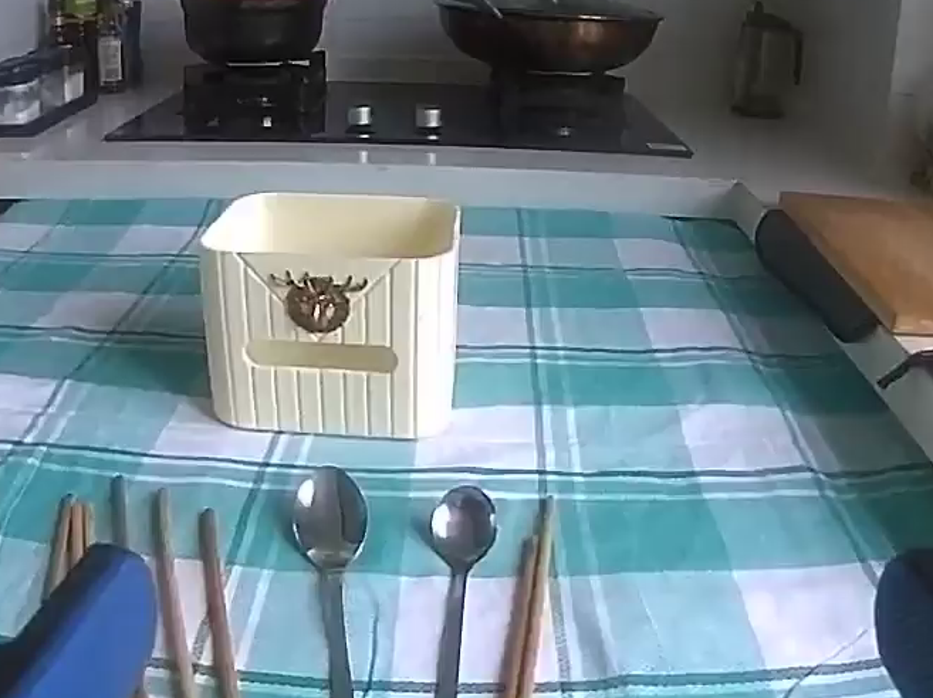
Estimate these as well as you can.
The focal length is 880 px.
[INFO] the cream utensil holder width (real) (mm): 158
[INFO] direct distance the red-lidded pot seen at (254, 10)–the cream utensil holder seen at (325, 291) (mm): 757
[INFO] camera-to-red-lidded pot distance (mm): 1123
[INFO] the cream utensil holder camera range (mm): 519
